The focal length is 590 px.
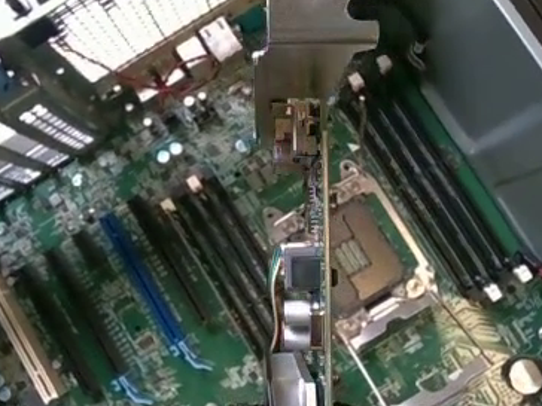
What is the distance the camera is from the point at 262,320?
0.354 meters

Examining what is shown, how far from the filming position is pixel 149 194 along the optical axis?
0.368 metres

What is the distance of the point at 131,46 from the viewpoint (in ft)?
1.066

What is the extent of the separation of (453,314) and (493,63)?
16.0 centimetres

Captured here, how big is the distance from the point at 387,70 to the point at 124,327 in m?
0.226

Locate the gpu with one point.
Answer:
(311, 287)

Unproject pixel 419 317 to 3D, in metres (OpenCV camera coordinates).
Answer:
(0.088, 0.069, 0.353)

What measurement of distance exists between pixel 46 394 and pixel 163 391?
0.069m

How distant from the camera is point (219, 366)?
35.6 cm

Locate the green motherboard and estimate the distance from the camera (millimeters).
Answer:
[143,332], 359 millimeters

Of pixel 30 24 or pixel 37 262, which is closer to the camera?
pixel 30 24

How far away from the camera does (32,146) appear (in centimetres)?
31.7

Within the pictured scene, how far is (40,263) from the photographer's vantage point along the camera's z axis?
0.366m

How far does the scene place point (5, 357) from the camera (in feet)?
1.181

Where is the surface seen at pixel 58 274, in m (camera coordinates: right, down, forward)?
(-0.132, 0.045, 0.360)

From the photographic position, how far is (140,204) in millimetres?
363

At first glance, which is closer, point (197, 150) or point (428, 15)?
point (428, 15)

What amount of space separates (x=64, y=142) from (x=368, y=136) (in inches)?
7.16

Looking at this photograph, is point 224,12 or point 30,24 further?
point 224,12
